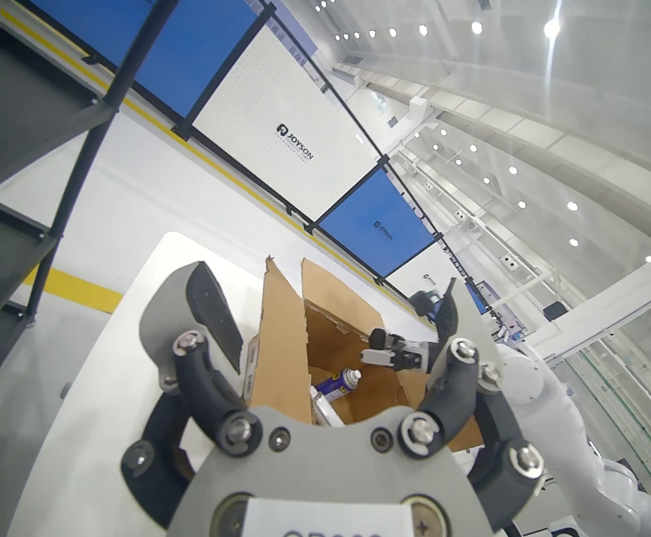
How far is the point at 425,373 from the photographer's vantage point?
40.4 centimetres

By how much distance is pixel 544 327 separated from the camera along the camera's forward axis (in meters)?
4.785

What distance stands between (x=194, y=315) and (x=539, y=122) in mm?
6520

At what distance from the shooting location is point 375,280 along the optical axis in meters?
3.610

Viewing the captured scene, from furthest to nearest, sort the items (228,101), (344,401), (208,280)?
(228,101), (344,401), (208,280)

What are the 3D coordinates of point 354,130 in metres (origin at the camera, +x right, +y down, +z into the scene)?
(0.214, -1.262, 2.193)

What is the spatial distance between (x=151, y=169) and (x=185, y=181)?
0.736 feet

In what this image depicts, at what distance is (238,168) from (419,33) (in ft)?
19.557

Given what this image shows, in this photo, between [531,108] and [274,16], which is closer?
[274,16]

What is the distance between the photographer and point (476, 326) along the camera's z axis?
9.4 cm

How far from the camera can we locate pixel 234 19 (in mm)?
1573

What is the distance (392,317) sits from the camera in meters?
3.284

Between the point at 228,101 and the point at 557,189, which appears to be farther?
the point at 557,189

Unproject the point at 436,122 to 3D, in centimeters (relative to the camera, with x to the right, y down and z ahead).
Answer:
(289.6, -404.4, 653.8)

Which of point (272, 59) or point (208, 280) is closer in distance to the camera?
point (208, 280)

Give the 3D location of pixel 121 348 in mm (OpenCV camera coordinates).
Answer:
(-290, 110, 322)

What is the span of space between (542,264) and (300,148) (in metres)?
6.174

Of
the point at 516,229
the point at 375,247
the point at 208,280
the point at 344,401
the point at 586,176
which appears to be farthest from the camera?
the point at 516,229

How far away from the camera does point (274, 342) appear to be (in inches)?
11.31

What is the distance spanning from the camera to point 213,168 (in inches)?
80.99

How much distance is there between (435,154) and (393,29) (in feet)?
10.964

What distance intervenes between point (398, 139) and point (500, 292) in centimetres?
479.8

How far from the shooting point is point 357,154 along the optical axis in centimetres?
233.7
